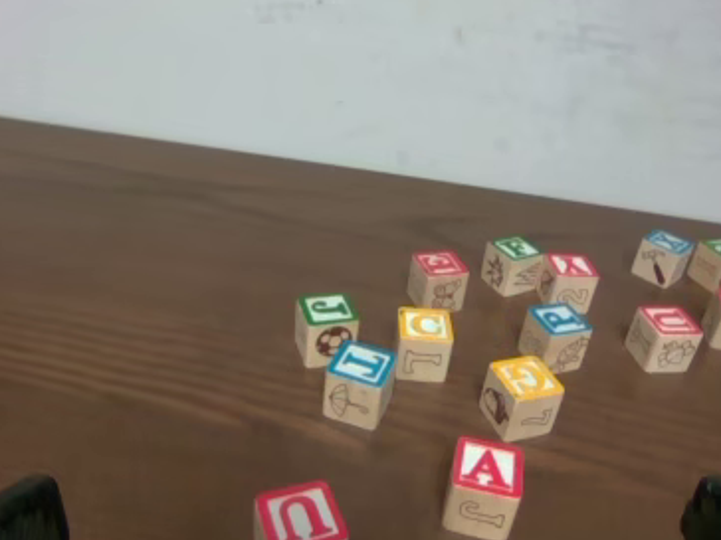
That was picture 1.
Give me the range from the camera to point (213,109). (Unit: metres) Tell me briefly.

0.623 m or so.

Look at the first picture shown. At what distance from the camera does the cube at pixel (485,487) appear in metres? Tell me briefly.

Around 0.270 m.

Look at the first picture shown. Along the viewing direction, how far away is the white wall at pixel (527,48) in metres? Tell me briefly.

I'd say 0.551 m.

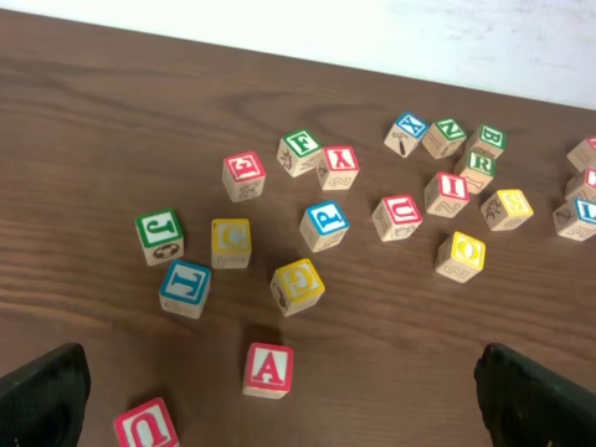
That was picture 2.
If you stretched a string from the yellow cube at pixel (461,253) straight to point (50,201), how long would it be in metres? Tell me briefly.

Estimated: 0.355 m.

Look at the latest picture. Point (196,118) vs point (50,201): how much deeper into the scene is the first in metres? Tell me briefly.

I'd say 0.083 m.

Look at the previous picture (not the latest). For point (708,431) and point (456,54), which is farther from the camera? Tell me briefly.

Point (456,54), it's more distant.

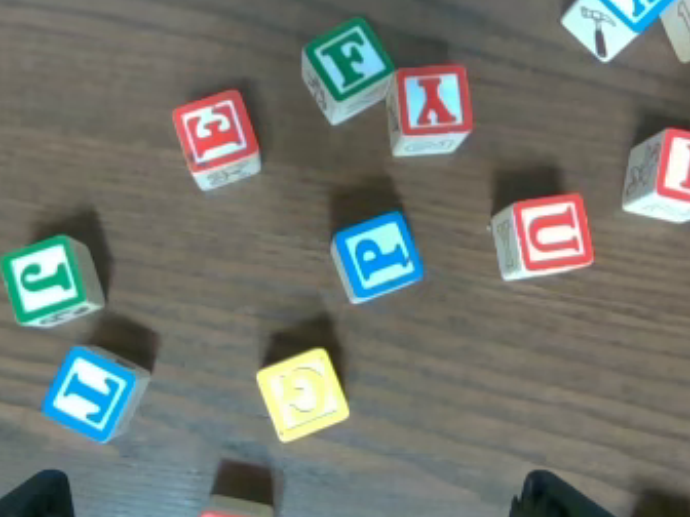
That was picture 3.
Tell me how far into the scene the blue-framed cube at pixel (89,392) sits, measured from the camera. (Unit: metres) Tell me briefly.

Estimated at 0.258 m.

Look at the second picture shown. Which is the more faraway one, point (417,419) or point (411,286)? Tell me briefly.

point (411,286)

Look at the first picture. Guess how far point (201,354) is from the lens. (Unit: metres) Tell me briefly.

I'd estimate 0.372 m.

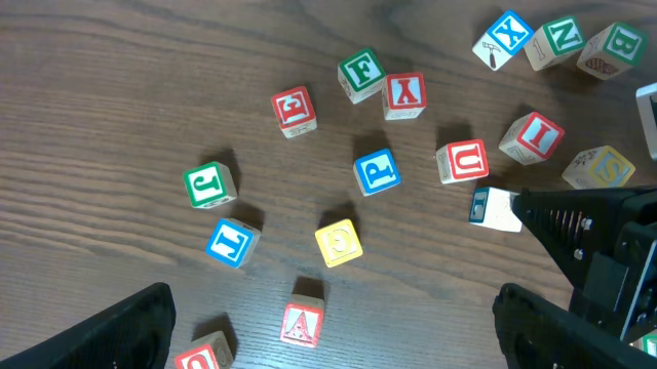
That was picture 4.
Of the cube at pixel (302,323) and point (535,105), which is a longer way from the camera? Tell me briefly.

Point (535,105) is more distant.

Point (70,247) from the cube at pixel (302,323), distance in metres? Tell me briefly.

Best guess: 0.218 m.

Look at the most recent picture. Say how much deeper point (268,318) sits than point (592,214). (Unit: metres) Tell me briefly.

0.098 m behind.

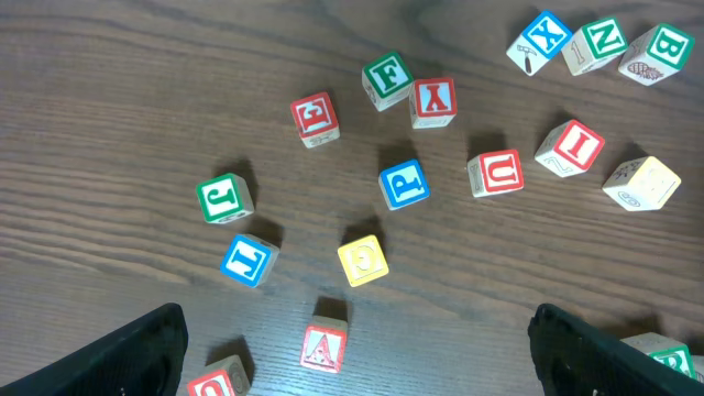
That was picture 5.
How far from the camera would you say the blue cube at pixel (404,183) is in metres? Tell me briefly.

That's 0.266 m.

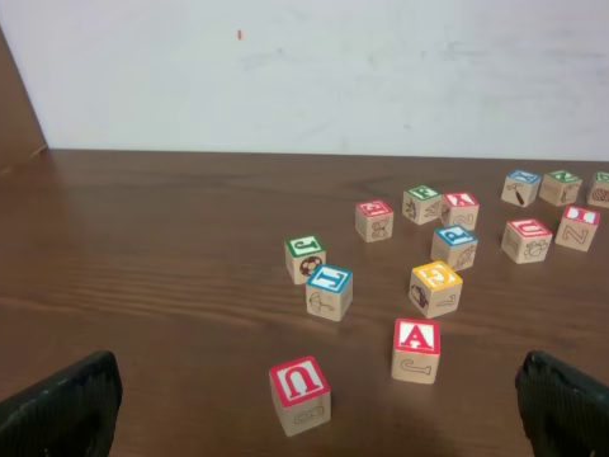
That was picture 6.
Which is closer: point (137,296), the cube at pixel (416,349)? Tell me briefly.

The cube at pixel (416,349) sits closer.

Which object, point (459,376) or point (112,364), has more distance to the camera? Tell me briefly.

I'd go with point (459,376).

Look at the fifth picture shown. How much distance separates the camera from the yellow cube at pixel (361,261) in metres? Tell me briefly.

0.261 m.

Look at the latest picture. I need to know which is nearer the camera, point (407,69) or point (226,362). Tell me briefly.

The closer one is point (226,362).

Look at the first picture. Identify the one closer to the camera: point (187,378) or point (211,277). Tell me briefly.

It's point (187,378).

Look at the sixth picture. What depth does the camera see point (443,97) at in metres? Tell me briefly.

Roughly 0.553 m.

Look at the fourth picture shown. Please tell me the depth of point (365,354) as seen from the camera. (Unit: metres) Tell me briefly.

Around 0.282 m.

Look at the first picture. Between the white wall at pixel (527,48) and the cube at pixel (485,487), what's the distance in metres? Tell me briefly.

Best guess: 0.408 m.

